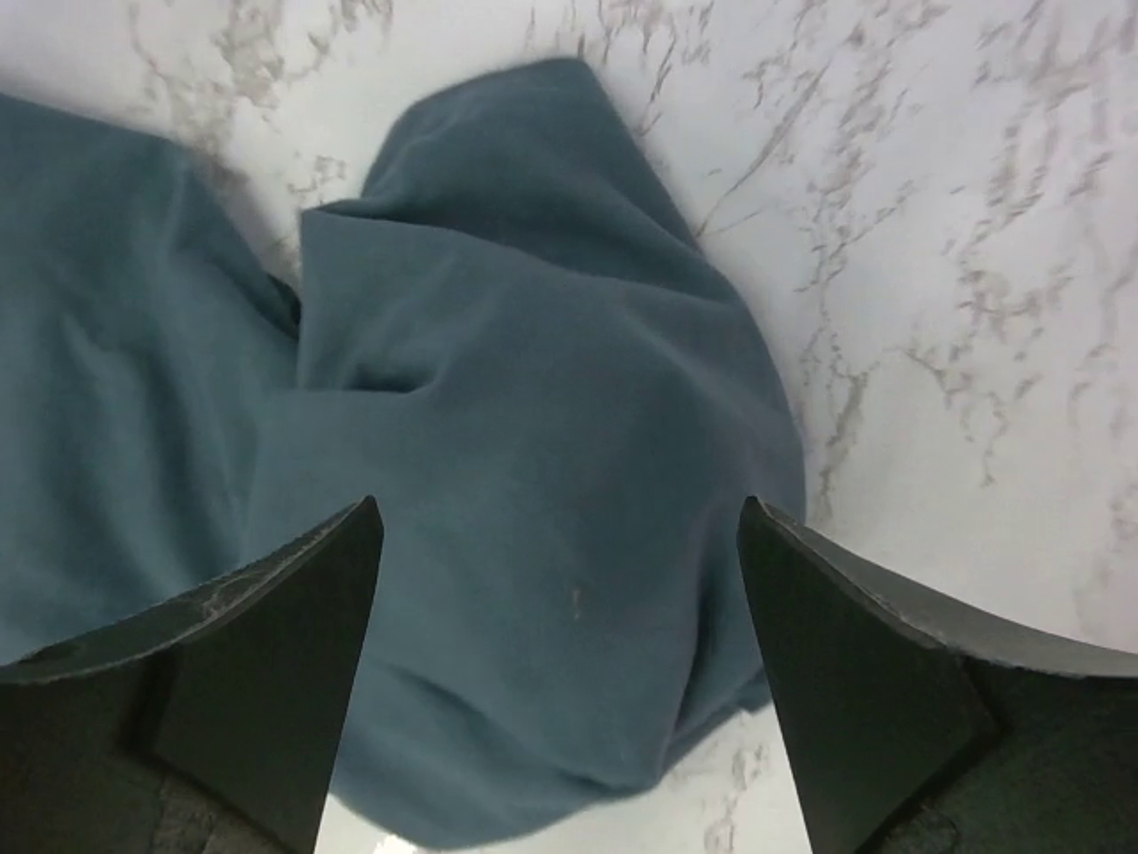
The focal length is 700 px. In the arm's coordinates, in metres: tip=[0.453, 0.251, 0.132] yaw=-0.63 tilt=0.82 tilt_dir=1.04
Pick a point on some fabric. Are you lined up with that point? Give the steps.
Fabric: pixel (520, 360)
Going straight down, the gripper lands at: (573, 497)
Error right in the image ≈ -0.013 m
Error up in the image ≈ 0.037 m
Image right, in the arm's axes = (cos(yaw), sin(yaw)) = (cos(-0.63), sin(-0.63)) = (0.808, -0.589)
Image up, in the arm's axes = (-sin(yaw), cos(yaw)) = (0.589, 0.808)
Move = error right × image right + error up × image up = -0.013 × (0.808, -0.589) + 0.037 × (0.589, 0.808) = (0.011, 0.038) m
New position = tip + move = (0.453, 0.251) + (0.011, 0.038) = (0.464, 0.289) m
Distance to move = √(0.011² + 0.038²) = 0.040 m
Lined up (within 0.02 m)? 0.040 ≥ 0.02, so no
